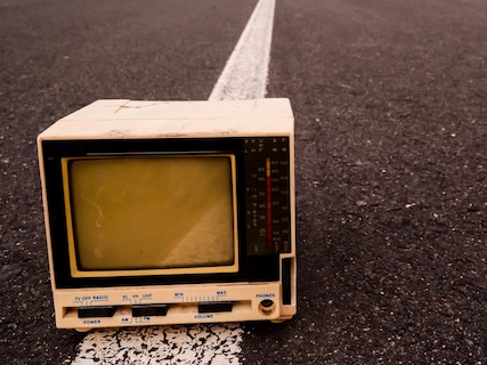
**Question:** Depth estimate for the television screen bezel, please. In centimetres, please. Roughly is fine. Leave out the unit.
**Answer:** 41

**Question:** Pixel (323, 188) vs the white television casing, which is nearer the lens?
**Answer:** white television casing

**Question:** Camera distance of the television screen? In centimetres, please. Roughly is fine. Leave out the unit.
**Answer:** 43

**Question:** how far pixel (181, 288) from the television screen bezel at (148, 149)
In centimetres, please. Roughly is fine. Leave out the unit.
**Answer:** 9

